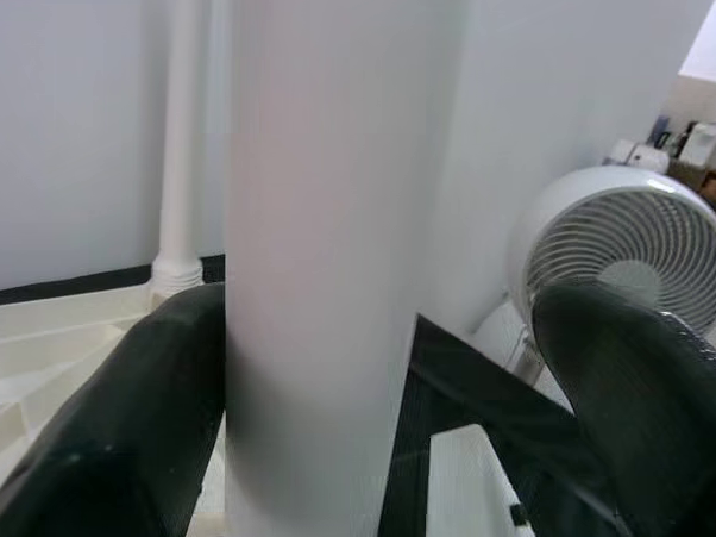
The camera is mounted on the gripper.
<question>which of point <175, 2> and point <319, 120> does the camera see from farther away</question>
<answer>point <175, 2></answer>
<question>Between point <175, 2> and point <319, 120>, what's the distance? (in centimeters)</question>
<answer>39.4</answer>
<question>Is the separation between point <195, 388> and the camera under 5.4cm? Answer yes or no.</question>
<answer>no</answer>
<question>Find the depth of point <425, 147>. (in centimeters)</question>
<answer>7.3</answer>
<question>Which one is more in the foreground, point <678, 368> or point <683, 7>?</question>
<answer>point <678, 368></answer>
